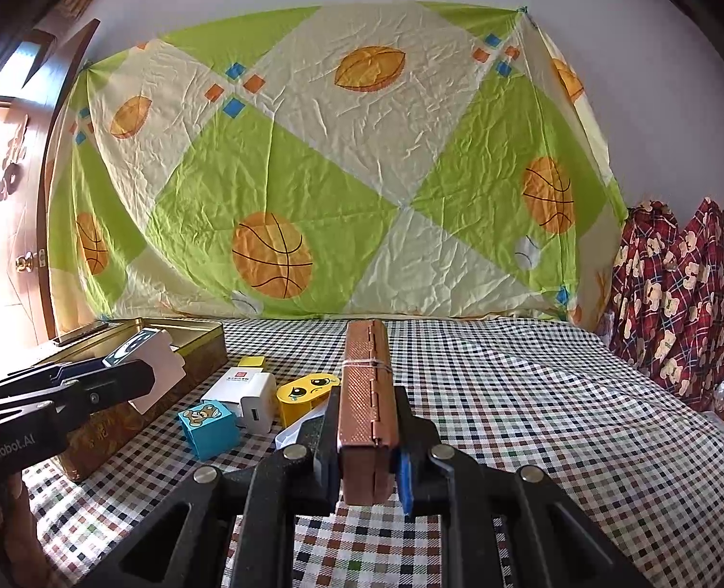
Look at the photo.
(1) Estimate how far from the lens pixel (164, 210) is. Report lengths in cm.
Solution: about 48.5 cm
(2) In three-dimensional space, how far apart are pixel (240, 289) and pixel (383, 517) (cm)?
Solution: about 48.2 cm
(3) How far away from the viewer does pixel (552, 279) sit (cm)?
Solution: about 50.0 cm
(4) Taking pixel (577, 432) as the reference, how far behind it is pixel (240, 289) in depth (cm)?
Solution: about 33.8 cm
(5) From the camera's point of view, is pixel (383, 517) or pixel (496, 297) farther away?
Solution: pixel (496, 297)
